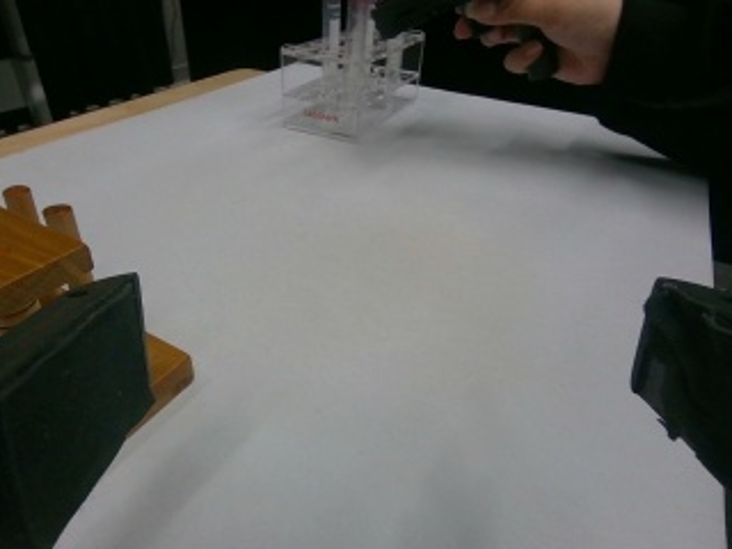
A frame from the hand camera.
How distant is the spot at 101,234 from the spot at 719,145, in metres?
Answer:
My estimate is 0.461 metres.
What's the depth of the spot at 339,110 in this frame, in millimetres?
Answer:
Depth: 456 millimetres.
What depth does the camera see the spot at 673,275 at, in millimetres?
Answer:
The camera is 300 millimetres from the spot at 673,275.
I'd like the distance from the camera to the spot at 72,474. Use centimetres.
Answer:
Looks like 6.7 centimetres.
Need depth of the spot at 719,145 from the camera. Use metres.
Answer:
0.402 metres, roughly.
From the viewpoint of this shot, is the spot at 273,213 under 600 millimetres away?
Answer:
Yep.
